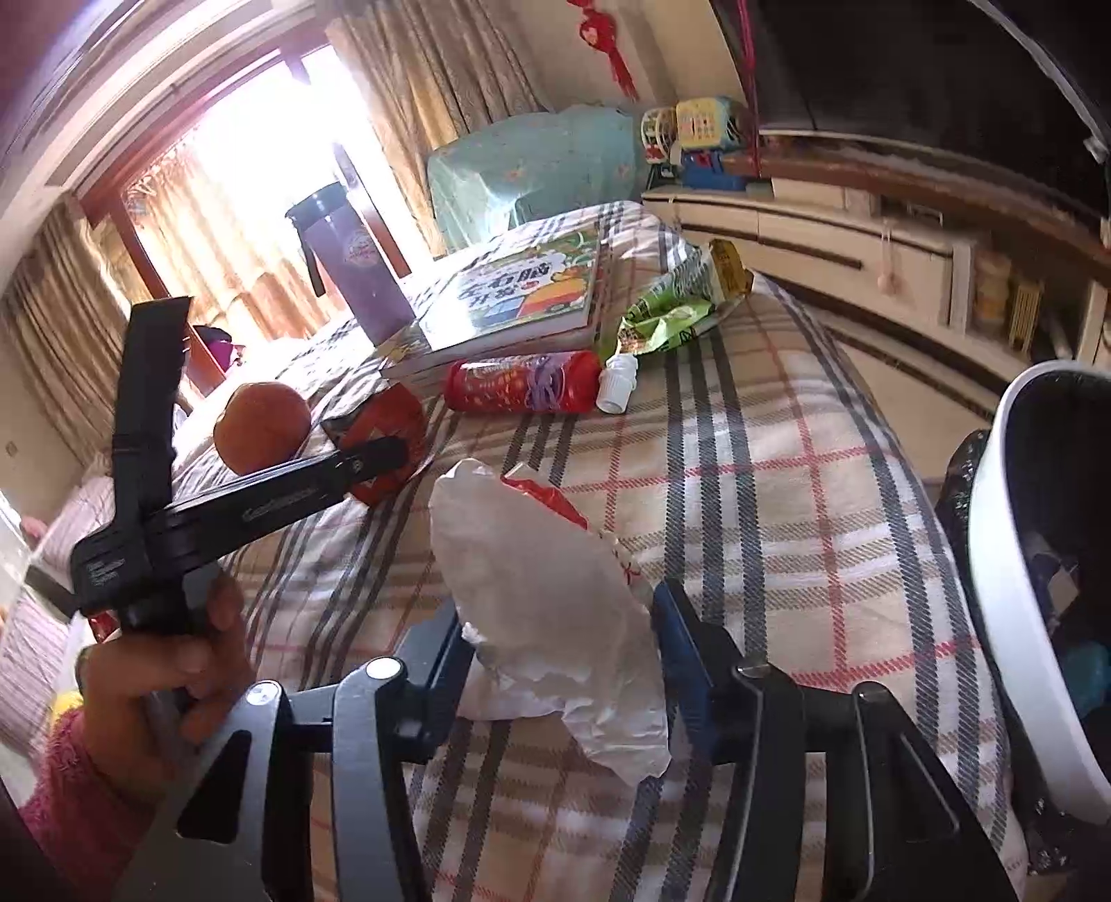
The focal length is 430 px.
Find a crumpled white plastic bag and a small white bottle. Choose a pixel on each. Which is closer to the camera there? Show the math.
Crumpled white plastic bag: at (549, 590), depth ≈ 9.8 cm
Small white bottle: at (619, 382), depth ≈ 19.8 cm
Comparison: 9.8 < 19.8
Answer: crumpled white plastic bag
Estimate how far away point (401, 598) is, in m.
0.166
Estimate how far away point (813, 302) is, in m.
1.001
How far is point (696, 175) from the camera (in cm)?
113.7
